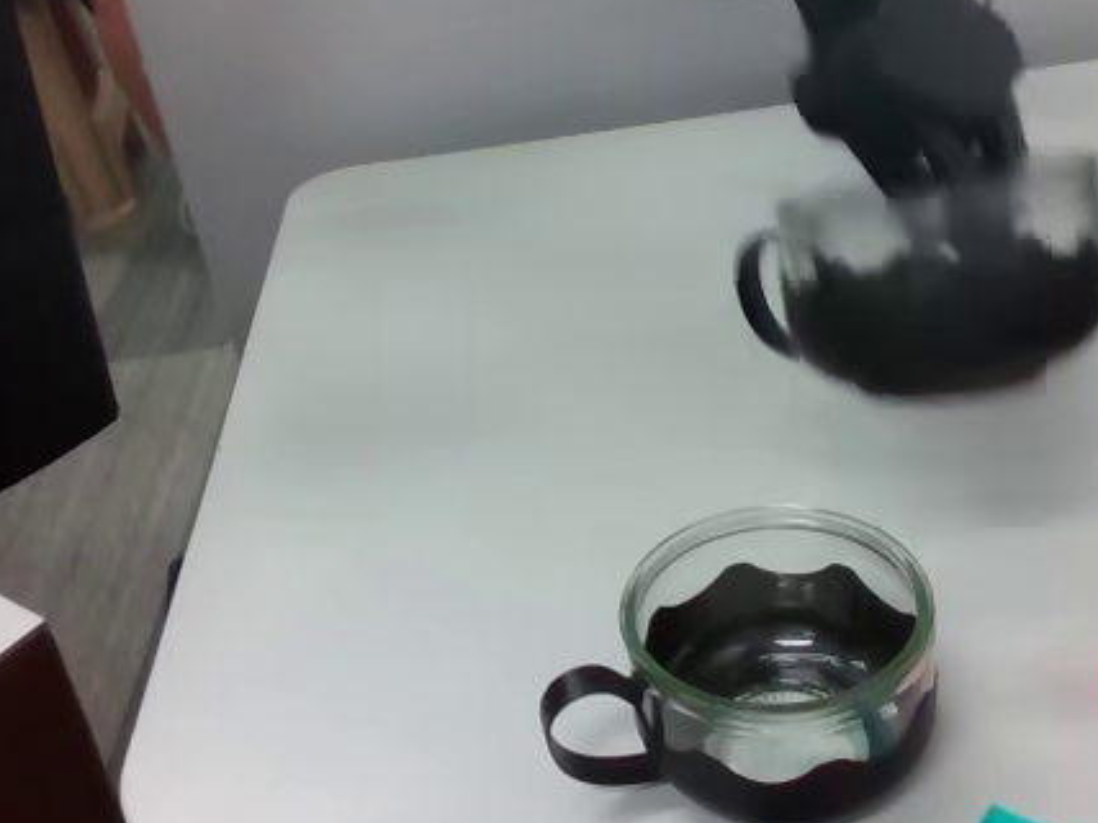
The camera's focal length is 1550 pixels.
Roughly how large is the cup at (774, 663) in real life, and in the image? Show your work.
Physical size ≈ 7.7 cm
Edges: (619, 624), (933, 705)
Size in pixels = sqrt((933 - 619)^2 + (705 - 624)^2) = 324 px
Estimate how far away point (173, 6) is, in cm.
73.9
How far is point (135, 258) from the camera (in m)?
2.388
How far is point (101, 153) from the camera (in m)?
2.421
